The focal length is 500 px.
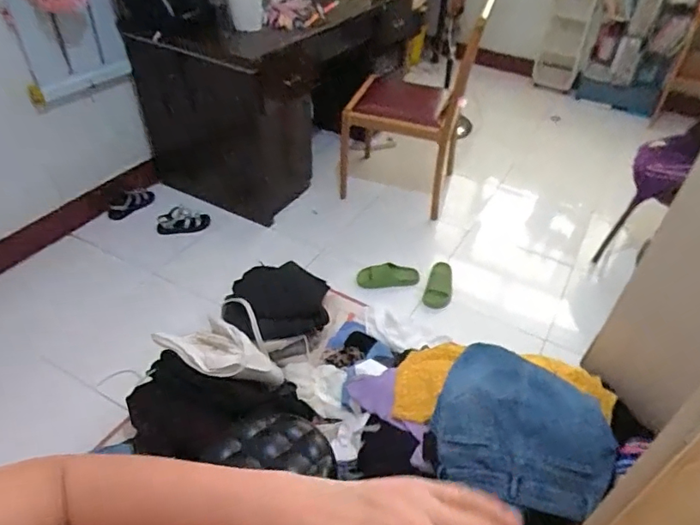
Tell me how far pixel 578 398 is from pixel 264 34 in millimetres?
1736

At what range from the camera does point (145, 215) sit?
82.45 inches

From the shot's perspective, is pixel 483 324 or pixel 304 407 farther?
pixel 483 324

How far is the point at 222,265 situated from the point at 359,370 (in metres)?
0.806

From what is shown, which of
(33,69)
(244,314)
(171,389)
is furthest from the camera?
(33,69)

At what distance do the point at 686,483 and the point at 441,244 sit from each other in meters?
1.843

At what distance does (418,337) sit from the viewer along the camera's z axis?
1.690 meters

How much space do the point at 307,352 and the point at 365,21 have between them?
1.611 meters

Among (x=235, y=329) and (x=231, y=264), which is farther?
(x=231, y=264)

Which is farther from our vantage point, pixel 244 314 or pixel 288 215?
pixel 288 215

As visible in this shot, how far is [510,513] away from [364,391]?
1.144 metres

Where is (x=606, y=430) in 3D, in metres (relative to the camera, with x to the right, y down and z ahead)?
(0.561, 0.368, 1.042)

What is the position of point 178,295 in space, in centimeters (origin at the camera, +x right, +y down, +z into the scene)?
(-66.0, 13.0, 194.6)

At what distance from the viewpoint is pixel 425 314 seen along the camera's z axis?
1875 mm

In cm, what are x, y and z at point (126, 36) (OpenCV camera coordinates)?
(-79.9, -80.9, 186.5)

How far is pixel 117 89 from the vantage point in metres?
2.001

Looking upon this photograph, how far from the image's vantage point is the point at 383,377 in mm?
1414

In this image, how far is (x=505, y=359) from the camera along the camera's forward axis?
1198 millimetres

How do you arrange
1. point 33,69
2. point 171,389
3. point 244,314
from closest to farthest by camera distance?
point 171,389 → point 244,314 → point 33,69

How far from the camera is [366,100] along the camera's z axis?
223.5 centimetres

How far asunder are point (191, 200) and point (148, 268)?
48.6 cm

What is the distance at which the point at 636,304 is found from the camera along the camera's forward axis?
1102 millimetres

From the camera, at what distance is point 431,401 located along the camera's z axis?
124.9 centimetres
